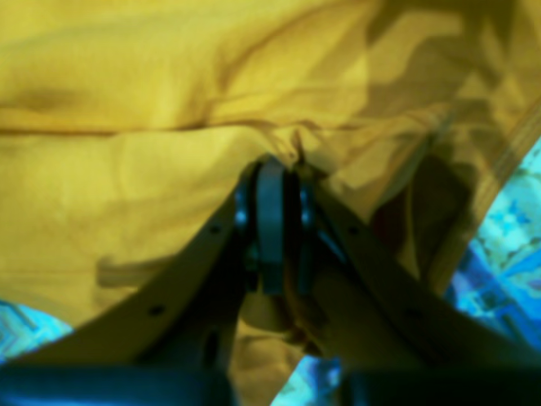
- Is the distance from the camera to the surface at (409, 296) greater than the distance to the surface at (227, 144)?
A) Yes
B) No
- B
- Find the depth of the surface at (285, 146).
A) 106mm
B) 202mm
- A
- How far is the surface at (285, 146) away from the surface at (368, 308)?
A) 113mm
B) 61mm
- B
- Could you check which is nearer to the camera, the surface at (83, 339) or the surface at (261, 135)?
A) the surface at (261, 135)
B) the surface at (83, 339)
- B
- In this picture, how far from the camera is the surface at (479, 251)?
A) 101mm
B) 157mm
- A
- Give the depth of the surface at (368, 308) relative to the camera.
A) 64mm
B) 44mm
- A
